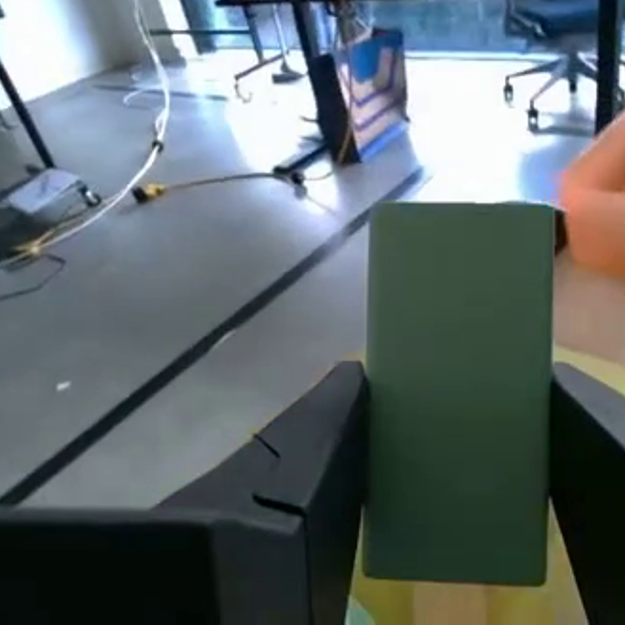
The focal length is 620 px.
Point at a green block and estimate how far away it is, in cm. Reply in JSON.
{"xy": [458, 255], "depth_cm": 9.4}
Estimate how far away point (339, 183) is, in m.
2.648
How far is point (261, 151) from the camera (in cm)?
310.1
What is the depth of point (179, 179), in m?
2.992
